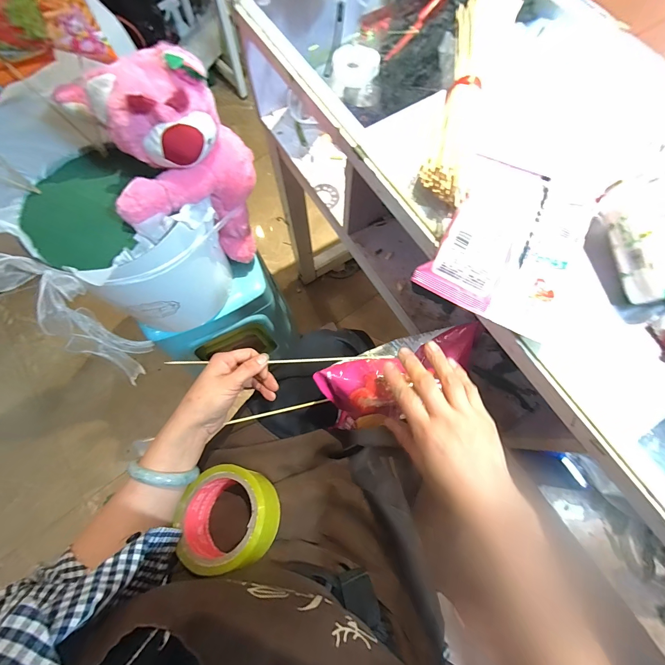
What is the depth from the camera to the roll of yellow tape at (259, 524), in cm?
35.8
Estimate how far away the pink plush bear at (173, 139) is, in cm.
48.9
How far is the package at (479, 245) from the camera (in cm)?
29.5
